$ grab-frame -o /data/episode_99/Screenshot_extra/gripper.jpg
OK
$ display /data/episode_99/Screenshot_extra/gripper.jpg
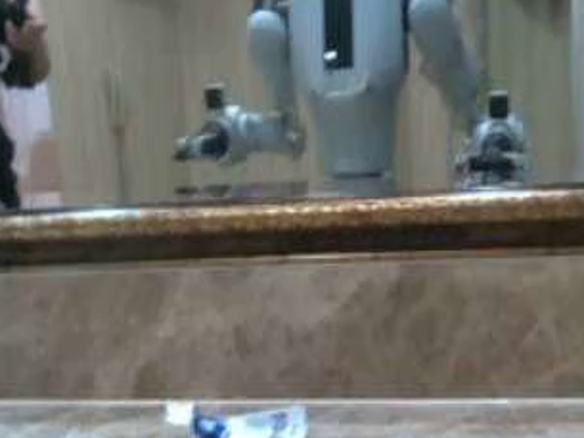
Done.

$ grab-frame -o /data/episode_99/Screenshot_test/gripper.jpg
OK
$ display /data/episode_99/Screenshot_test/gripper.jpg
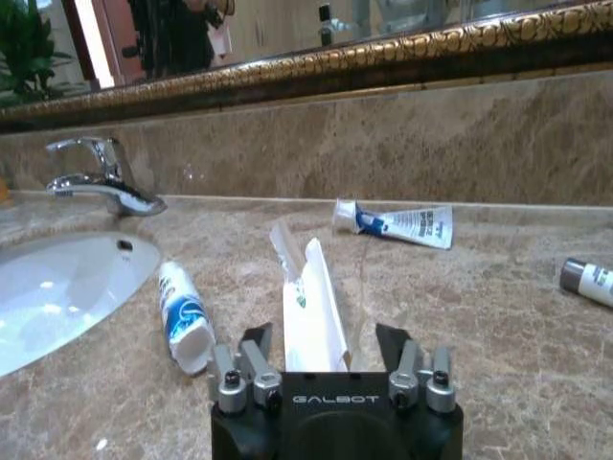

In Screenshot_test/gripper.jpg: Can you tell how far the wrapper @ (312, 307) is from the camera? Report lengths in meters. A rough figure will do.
0.27 m
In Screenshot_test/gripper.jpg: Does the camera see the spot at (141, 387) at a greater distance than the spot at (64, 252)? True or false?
false
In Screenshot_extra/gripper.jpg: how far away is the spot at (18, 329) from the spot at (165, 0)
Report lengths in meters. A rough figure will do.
1.95 m
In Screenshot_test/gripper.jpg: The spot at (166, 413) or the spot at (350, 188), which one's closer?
the spot at (166, 413)
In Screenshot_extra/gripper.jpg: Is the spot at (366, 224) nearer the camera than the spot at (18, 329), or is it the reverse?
the spot at (366, 224)
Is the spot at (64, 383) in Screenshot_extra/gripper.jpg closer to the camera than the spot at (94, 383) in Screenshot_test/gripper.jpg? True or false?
false
